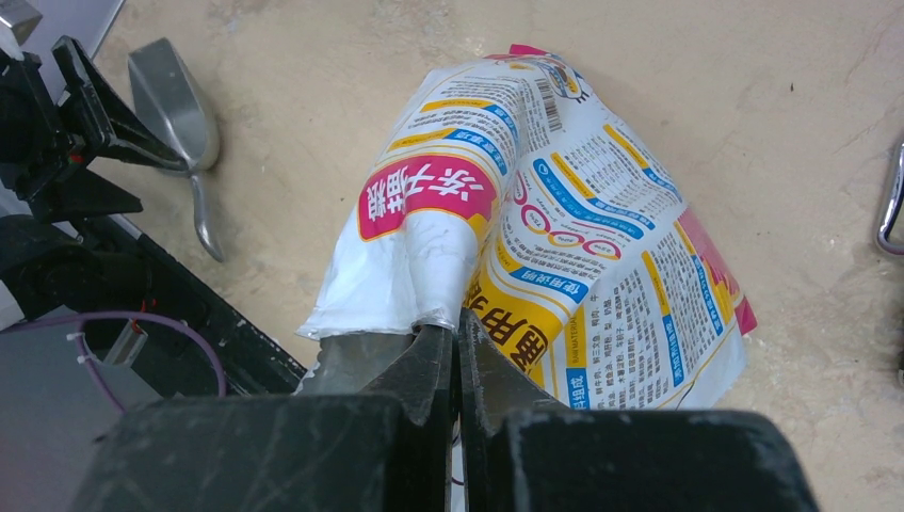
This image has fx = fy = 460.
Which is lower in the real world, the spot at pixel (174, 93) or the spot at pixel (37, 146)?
The spot at pixel (174, 93)
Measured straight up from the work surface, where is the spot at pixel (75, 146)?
Approx. 169 millimeters
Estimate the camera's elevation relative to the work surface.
Approx. 430 millimeters
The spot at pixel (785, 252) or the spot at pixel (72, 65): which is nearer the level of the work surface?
The spot at pixel (785, 252)
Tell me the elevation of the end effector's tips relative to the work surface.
Approx. 285 millimeters
